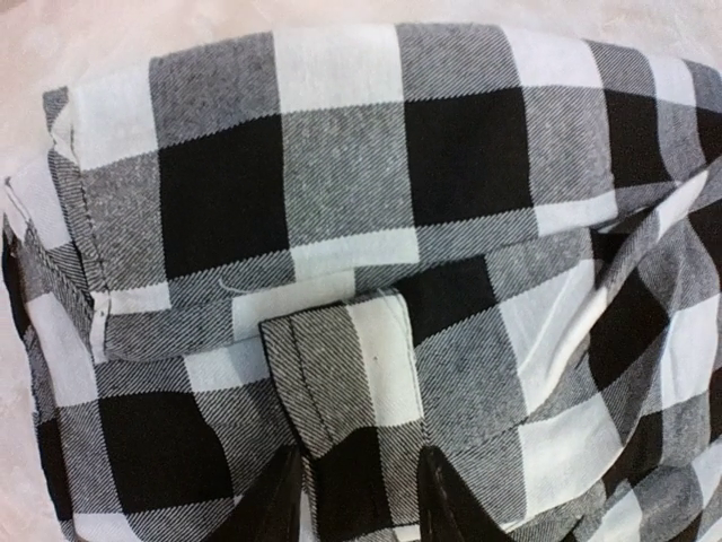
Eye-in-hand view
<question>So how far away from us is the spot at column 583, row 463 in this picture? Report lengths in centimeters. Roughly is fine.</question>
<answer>11 cm</answer>
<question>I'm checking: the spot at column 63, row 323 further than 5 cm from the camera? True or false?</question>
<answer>true</answer>
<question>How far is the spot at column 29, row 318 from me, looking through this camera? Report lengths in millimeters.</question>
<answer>98 mm</answer>
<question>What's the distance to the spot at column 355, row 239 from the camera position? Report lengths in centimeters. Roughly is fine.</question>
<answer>11 cm</answer>
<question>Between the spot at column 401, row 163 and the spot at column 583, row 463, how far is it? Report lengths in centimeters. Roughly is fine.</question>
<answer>13 cm</answer>
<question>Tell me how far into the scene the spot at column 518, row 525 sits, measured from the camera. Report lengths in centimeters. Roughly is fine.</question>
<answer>11 cm</answer>
